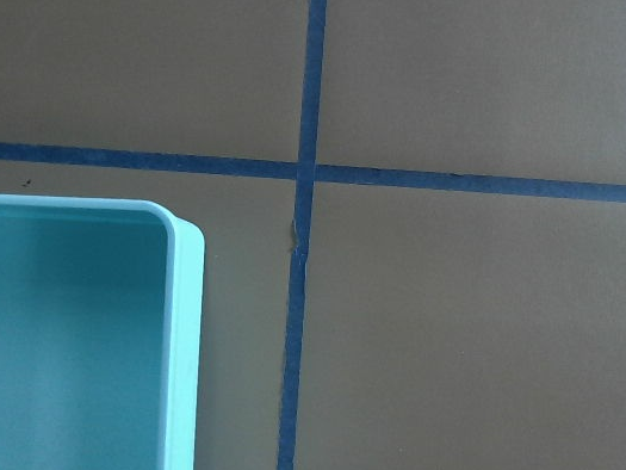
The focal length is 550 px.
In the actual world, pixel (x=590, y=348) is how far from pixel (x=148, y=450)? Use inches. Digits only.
10.6
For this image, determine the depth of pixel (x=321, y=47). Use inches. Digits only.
12.8
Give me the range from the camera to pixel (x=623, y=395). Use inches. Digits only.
13.0
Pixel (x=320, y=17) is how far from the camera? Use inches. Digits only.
12.8
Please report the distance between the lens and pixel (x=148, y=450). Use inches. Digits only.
12.6
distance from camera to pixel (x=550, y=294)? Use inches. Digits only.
13.0
